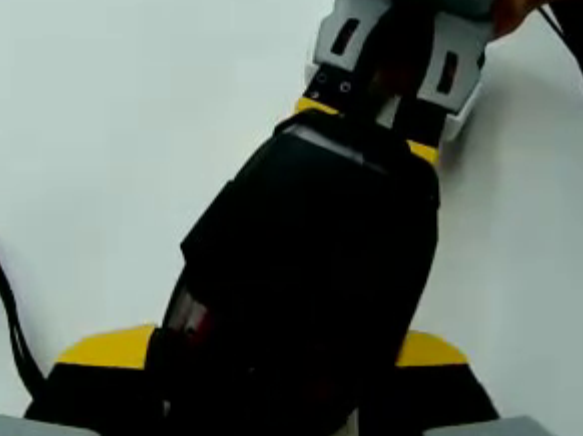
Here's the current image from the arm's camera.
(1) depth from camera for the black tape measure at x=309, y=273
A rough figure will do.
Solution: 8 cm
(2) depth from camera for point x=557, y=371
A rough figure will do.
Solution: 16 cm
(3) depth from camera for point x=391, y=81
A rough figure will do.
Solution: 23 cm
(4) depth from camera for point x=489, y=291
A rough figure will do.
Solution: 18 cm
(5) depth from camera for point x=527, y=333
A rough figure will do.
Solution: 17 cm
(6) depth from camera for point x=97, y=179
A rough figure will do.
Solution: 16 cm
